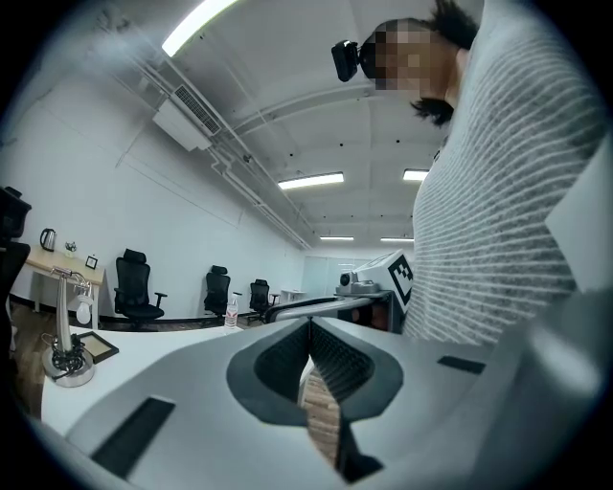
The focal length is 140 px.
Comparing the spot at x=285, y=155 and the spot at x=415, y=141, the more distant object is the spot at x=285, y=155.
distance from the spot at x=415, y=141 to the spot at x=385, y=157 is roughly 0.6 m
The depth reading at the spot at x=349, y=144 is 2.3 m.
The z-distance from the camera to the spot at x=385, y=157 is 2.4 m.
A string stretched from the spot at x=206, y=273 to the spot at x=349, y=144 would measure 3.7 m.
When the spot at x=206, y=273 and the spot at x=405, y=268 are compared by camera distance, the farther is the spot at x=206, y=273.
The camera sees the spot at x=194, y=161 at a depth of 2.1 m.
